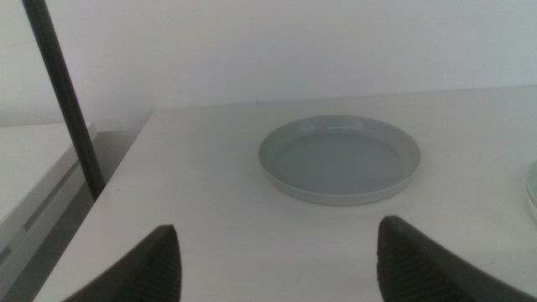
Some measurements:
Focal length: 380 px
If the gripper were to line up with the grey-blue bowl seen at (341, 158), would it shift left or right?
(A) left (B) right
(B)
how far till the fingertips are even with the dark post seen at (62, 96)
(A) 45 centimetres (B) 29 centimetres
(B)
How far forward along the gripper's pointing direction does the grey-blue bowl seen at (341, 158) sit relative to the gripper's fingertips?
(A) 61 centimetres (B) 33 centimetres (C) 114 centimetres (D) 17 centimetres
(B)
In this picture, the dark post seen at (62, 96) is left of the gripper or right?
(A) right (B) left
(B)
